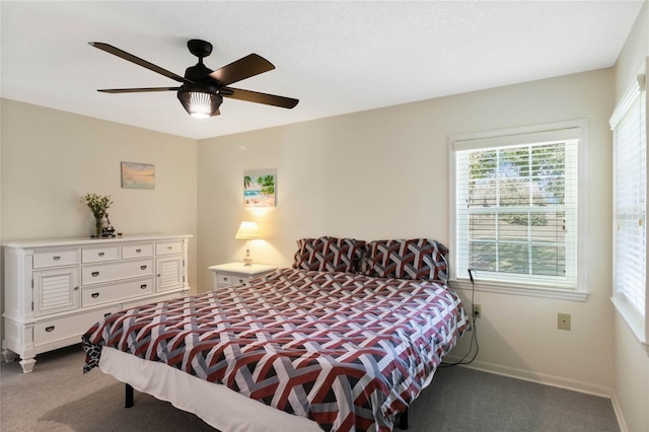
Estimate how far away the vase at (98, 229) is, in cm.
374.0
